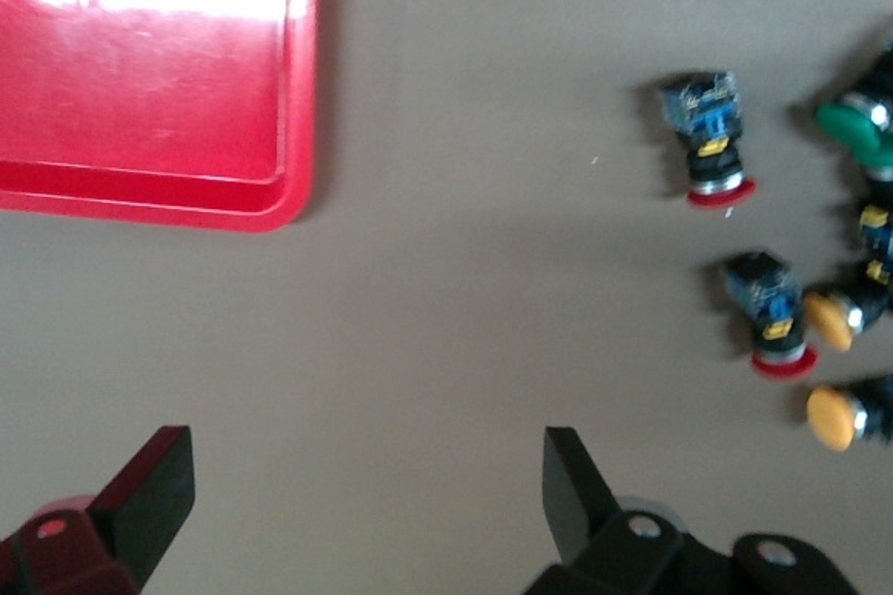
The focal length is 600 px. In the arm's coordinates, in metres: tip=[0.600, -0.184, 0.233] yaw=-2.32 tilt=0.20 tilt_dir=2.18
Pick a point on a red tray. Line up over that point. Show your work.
Red tray: at (112, 14)
Where the gripper would land: (405, 228)
Offset right in the picture ≈ -0.174 m
Offset up in the picture ≈ 0.139 m
Picture right, in the arm's axes = (cos(yaw), sin(yaw)) = (cos(-2.32), sin(-2.32)) = (-0.681, -0.732)
Picture up, in the arm's axes = (-sin(yaw), cos(yaw)) = (0.732, -0.681)
Move = offset right · picture right + offset up · picture up = -0.174 · (-0.681, -0.732) + 0.139 · (0.732, -0.681) = (0.220, 0.033) m
Target = tip + move = (0.600, -0.184) + (0.220, 0.033) = (0.820, -0.151) m
Length of the move = √(0.220² + 0.033²) = 0.222 m
Lined up before the move (within 0.02 m)? 0.222 ≥ 0.02, so no
